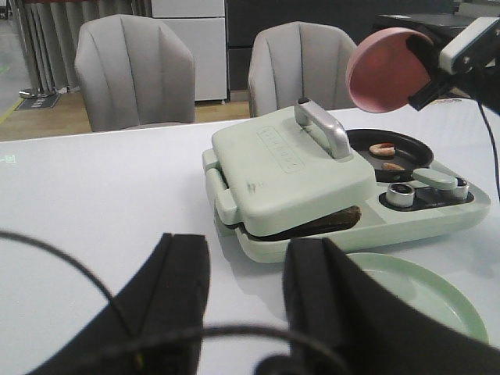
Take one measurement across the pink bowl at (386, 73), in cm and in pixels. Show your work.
True size ≈ 13.0 cm
Edge pixels: (384, 111), (392, 28)
Size in pixels = √((392 − 384)² + (111 − 28)²) = 83 px
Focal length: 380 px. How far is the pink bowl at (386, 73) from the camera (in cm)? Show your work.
Depth = focal length × true size / size in pixels = 380 × 13.0 / 83 = 59.5 cm
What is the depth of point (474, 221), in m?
0.509
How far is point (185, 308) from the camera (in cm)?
7.9
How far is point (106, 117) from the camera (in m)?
1.614
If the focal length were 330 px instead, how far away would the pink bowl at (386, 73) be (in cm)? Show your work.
Depth = focal length × true size / size in pixels = 330 × 13.0 / 83 = 51.7 cm
